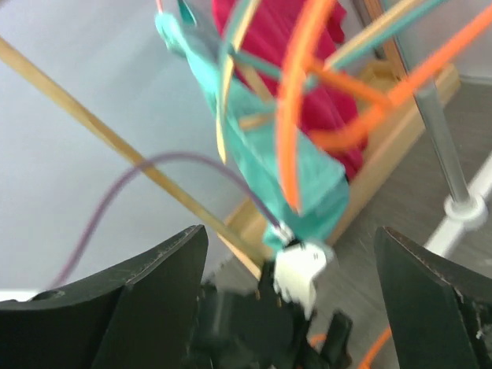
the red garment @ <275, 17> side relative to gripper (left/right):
left
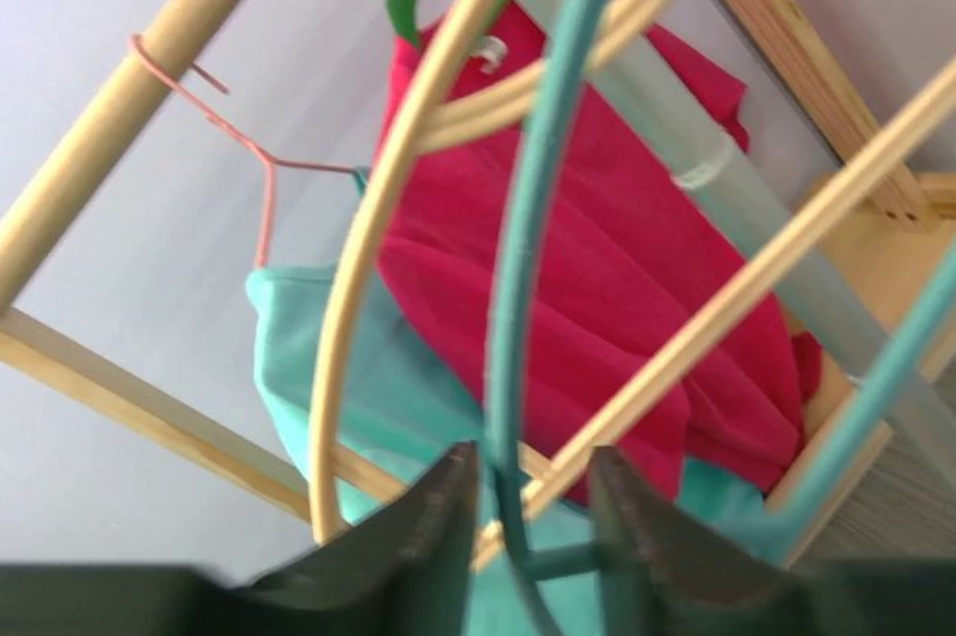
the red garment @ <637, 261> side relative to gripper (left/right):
right
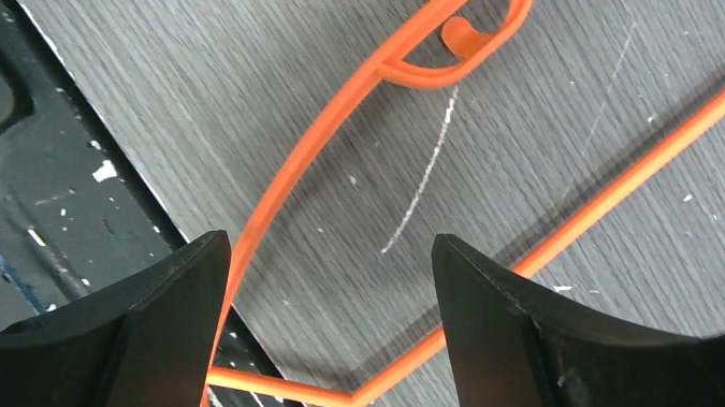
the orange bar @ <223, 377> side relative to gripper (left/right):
left
